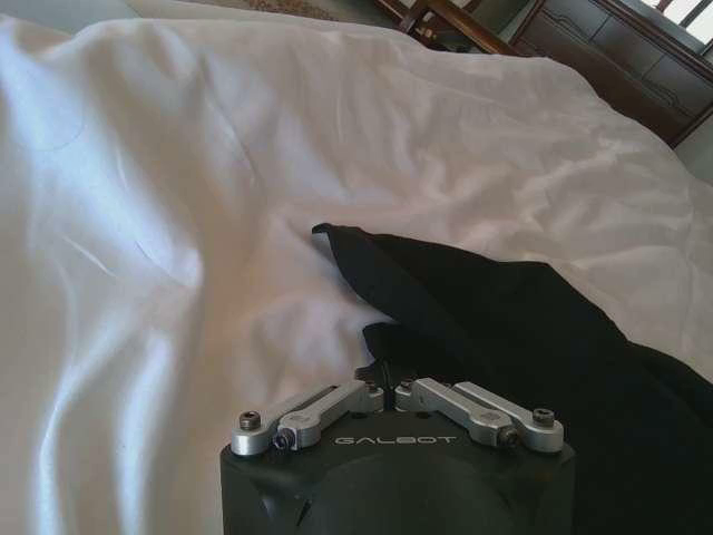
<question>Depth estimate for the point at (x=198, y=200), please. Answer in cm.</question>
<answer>22.4 cm.</answer>
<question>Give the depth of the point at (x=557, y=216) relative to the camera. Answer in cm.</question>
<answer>46.6 cm.</answer>
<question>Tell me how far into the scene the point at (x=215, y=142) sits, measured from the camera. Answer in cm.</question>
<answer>24.8 cm.</answer>
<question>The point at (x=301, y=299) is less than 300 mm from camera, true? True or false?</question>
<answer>True.</answer>
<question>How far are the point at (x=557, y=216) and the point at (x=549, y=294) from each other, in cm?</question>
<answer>19.7 cm.</answer>
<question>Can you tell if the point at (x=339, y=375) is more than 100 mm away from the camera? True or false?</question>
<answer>True.</answer>
